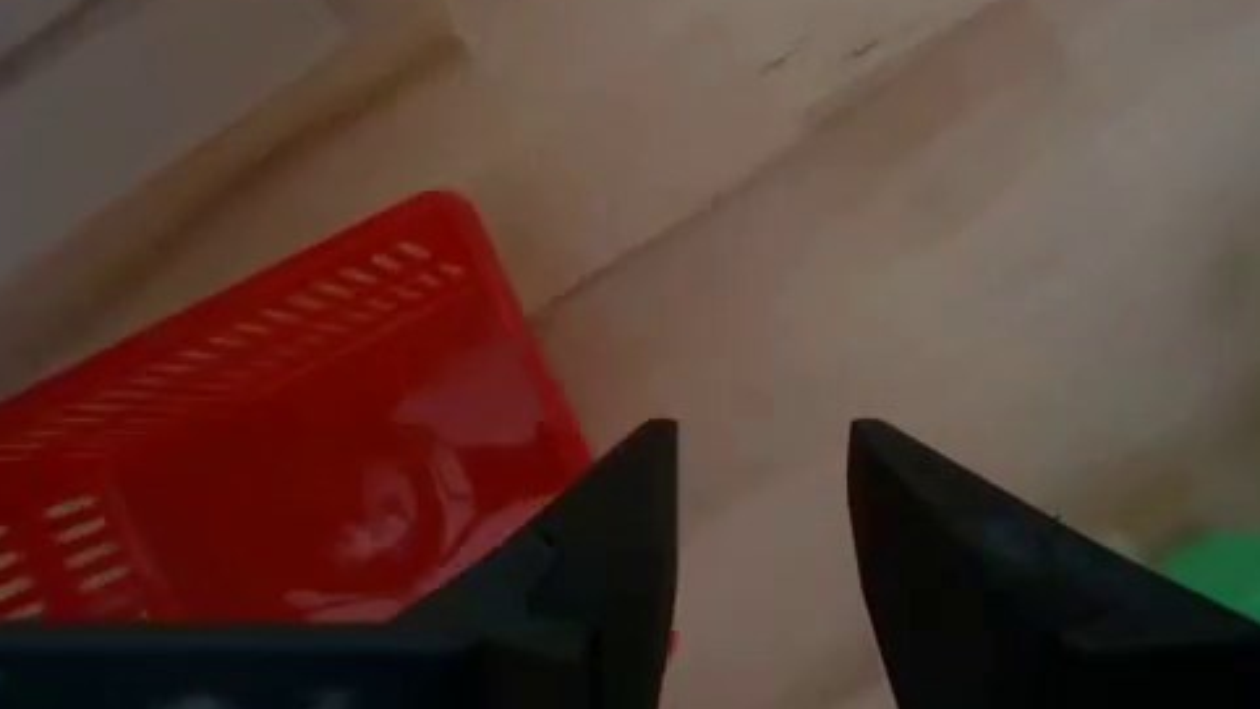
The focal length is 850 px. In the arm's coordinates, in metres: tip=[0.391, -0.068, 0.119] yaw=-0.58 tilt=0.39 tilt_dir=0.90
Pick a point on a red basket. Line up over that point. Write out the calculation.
Red basket: at (220, 451)
Going straight down, the gripper lands at: (716, 399)
Error right in the picture ≈ -0.140 m
Error up in the picture ≈ -0.014 m
Picture right, in the arm's axes = (cos(yaw), sin(yaw)) = (cos(-0.58), sin(-0.58)) = (0.836, -0.548)
Picture up, in the arm's axes = (-sin(yaw), cos(yaw)) = (0.548, 0.836)
Move = error right × picture right + error up × picture up = -0.140 × (0.836, -0.548) + (-0.014) × (0.548, 0.836) = (-0.125, 0.065) m
Target = tip + move = (0.391, -0.068) + (-0.125, 0.065) = (0.266, -0.003) m
Length of the move = √((-0.125)² + 0.065²) = 0.141 m
Lined up before moving (within 0.02 m)? 0.141 ≥ 0.02, so no
